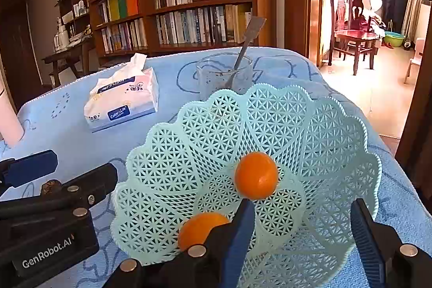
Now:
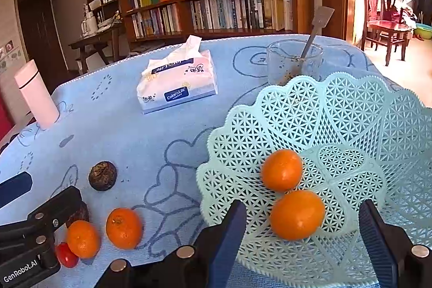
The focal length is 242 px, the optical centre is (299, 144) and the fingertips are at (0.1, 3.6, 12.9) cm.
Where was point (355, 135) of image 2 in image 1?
[277, 150]
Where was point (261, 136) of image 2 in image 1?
[182, 154]
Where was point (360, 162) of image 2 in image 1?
[279, 179]
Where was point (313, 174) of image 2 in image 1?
[229, 192]
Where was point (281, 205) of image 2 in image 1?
[191, 225]
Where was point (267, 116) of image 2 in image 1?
[188, 133]
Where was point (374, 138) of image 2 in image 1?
[296, 152]
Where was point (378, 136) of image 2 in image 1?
[300, 149]
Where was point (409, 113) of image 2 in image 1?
[332, 124]
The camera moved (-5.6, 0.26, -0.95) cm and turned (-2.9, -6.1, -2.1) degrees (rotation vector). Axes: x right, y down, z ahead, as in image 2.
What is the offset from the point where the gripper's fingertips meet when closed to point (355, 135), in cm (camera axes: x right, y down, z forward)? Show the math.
Same point in image 1: (277, 150)
Lens distortion: small
With the camera's turn undone = (277, 150) rotated by (2.9, 6.1, 2.1) degrees = (303, 137)
Disparity in x = 303 - 355 = -52 px
Pixels from centre = 303 - 299 = 4 px
Depth = (focal length * move right - pixels from centre * move ahead) / disparity = (242 * (-5.6) - 4 * (-0.95)) / (-52) = (-1355.2 - (-3.8)) / (-52) = -1351.4 / (-52) = 26.0 cm
Right of the camera = (x - centre x) * depth / focal length = (355 - 299) * 26.0 / 242 = 6.0 cm
Down from the camera = (y - centre y) * depth / focal length = (135 - 144) * 26.0 / 242 = -1.0 cm
From the fingertips = (right, down, depth) - fingertips = (6.0, -1.0, 26.0) - (0.1, 3.6, 12.9) = (5.9, -4.6, 13.1) cm
Would the fingertips close on that exact spot? no
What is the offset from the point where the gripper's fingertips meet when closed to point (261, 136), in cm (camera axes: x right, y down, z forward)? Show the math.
Same point in image 1: (182, 154)
Lens distortion: too large to triangulate
Depth: about 24.8 cm
Right of the camera = (x - centre x) * depth / focal length = (261 - 299) * 24.8 / 242 = -3.9 cm
Down from the camera = (y - centre y) * depth / focal length = (136 - 144) * 24.8 / 242 = -0.8 cm
From the fingertips = (right, down, depth) - fingertips = (-3.9, -0.8, 24.8) - (0.1, 3.6, 12.9) = (-4.0, -4.4, 11.9) cm
Would the fingertips close on that exact spot? no
